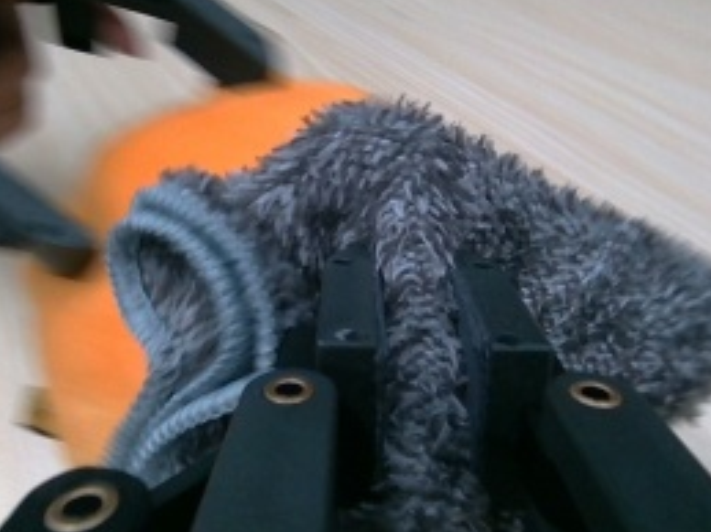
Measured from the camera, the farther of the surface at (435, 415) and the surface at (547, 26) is the surface at (547, 26).
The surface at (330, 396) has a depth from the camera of 6.8 centimetres.
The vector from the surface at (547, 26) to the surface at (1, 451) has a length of 36.9 centimetres.
